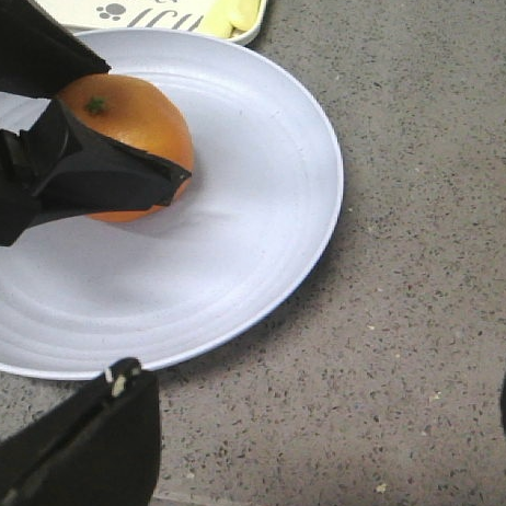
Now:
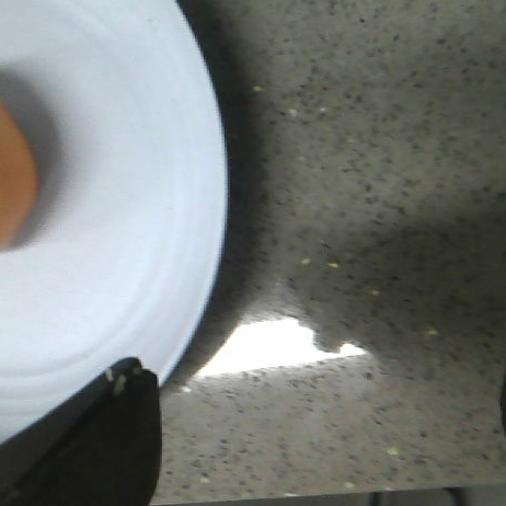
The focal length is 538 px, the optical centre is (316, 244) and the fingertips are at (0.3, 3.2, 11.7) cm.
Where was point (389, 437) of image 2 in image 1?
[379, 476]
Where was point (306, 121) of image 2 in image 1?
[377, 236]
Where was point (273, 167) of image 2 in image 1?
[345, 254]
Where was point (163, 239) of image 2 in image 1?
[247, 269]
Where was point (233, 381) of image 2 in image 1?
[256, 392]
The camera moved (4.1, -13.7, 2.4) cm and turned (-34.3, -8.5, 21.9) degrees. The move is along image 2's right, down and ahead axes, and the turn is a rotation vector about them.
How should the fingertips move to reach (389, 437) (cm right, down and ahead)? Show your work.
Match in image 1: (379, 476)
Lens distortion: small
Corrected for the turn = (379, 476) rotated by (34.3, 8.5, -21.9) degrees = (477, 94)
Parallax in y = 94 − 437 = -343 px
Pixels from centre = 94 − 244 = -150 px
Depth = (focal length × move down − pixels from centre × move ahead) ÷ parallax = (538 × (-13.7) − (-150) × 2.4) ÷ (-343) = (-7370.6 − (-360)) ÷ (-343) = -7010.6 ÷ (-343) = 20.4 cm
Right of the camera = (x − centre x) × depth ÷ focal length = (389 − 316) × 20.4 ÷ 538 = 2.8 cm
Down from the camera = (y − centre y) × depth ÷ focal length = (437 − 244) × 20.4 ÷ 538 = 7.3 cm
From the fingertips = (right, down, depth) − fingertips = (2.8, 7.3, 20.4) − (0.3, 3.2, 11.7) = (2.5, 4.1, 8.7) cm
Between the fingers? no
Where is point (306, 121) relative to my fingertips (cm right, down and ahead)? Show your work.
Match in image 1: (377, 236)
Lens distortion: small
Corrected for the turn = (377, 236) rotated by (34.3, 8.5, -21.9) degrees = (402, -183)
Parallax in y = -183 − 121 = -304 px
Pixels from centre = -183 − 244 = -427 px
Depth = (focal length × move down − pixels from centre × move ahead) ÷ parallax = (538 × (-13.7) − (-427) × 2.4) ÷ (-304) = (-7370.6 − (-1024.8)) ÷ (-304) = -6345.8 ÷ (-304) = 20.9 cm
Right of the camera = (x − centre x) × depth ÷ focal length = (306 − 316) × 20.9 ÷ 538 = -0.4 cm
Down from the camera = (y − centre y) × depth ÷ focal length = (121 − 244) × 20.9 ÷ 538 = -4.8 cm
From the fingertips = (right, down, depth) − fingertips = (-0.4, -4.8, 20.9) − (0.3, 3.2, 11.7) = (-0.7, -8.0, 9.2) cm
Between the fingers? no
